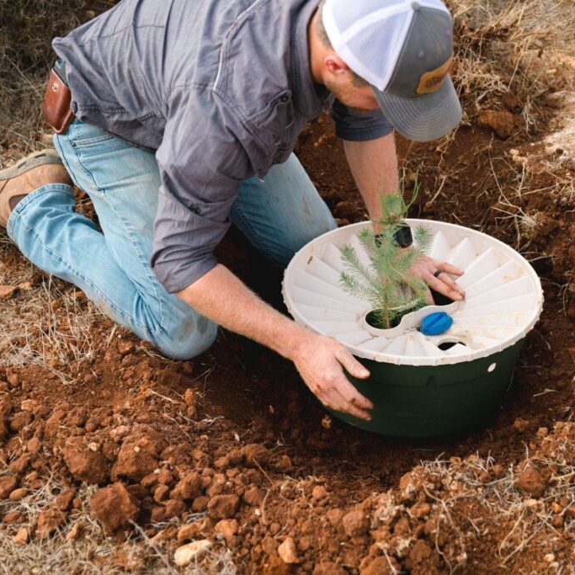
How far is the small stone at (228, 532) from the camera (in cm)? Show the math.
Edges: (229, 518), (229, 545)
Physical span ≈ 7.3 cm
Apparent span = 545 - 518 = 27 px
Focal length ≈ 760 px
Depth = focal length · physical span / apparent span = 760 · 7.3 / 27 = 205.5 cm
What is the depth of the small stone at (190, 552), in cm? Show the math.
Edges: (175, 564), (209, 540)
Physical span ≈ 10.9 cm
Apparent span = √((209 - 175)² + (564 - 540)²) = 42 px
Depth = focal length · physical span / apparent span = 760 · 10.9 / 42 = 197.2 cm
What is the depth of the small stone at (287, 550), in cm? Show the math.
Edges: (288, 537), (288, 564)
Physical span ≈ 7.0 cm
Apparent span = 564 - 537 = 27 px
Depth = focal length · physical span / apparent span = 760 · 7.0 / 27 = 197.0 cm
